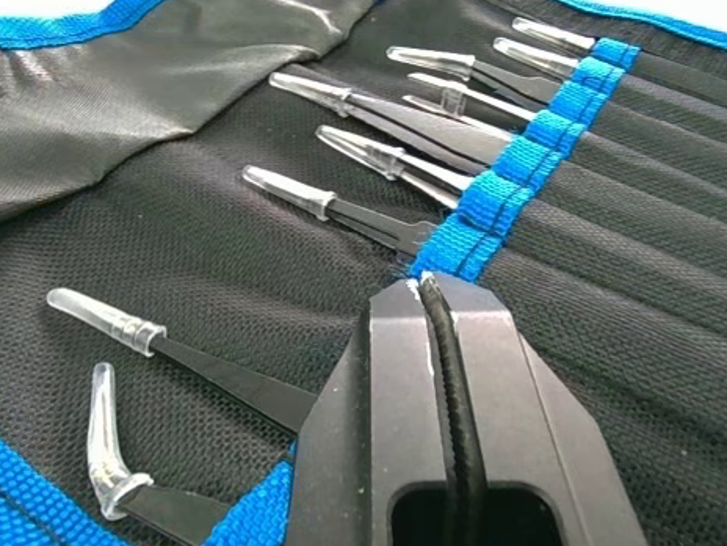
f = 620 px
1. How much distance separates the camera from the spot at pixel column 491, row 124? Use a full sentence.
The spot at pixel column 491, row 124 lies at roughly 6.4 in from the camera.
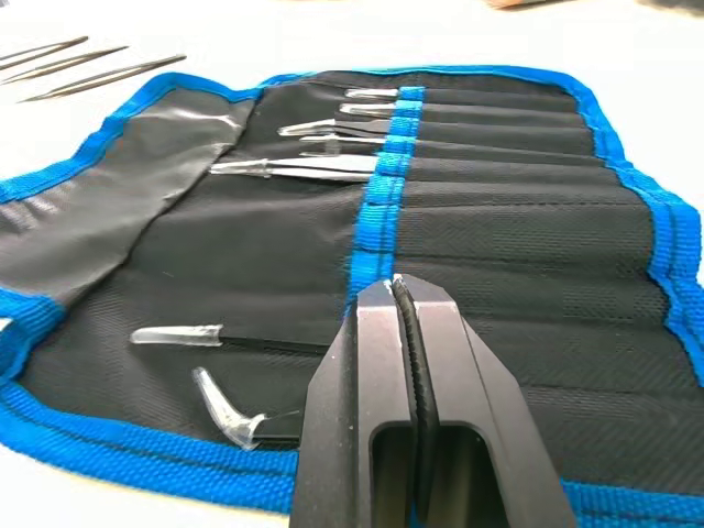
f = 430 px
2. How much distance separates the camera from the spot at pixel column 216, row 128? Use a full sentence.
The spot at pixel column 216, row 128 lies at roughly 8.0 in from the camera.
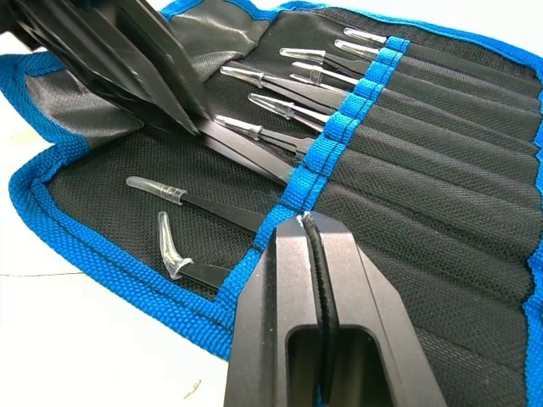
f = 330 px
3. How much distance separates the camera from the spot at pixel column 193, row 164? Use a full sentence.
The spot at pixel column 193, row 164 lies at roughly 5.2 in from the camera.
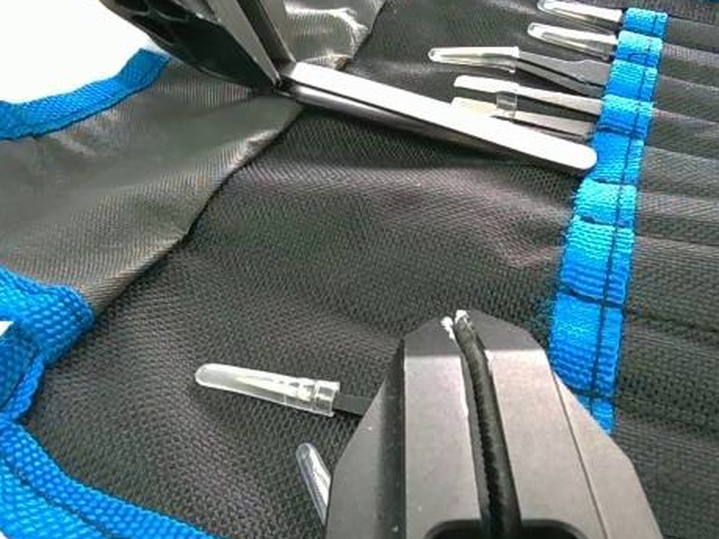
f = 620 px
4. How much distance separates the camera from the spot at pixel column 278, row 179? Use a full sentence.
The spot at pixel column 278, row 179 lies at roughly 5.5 in from the camera.
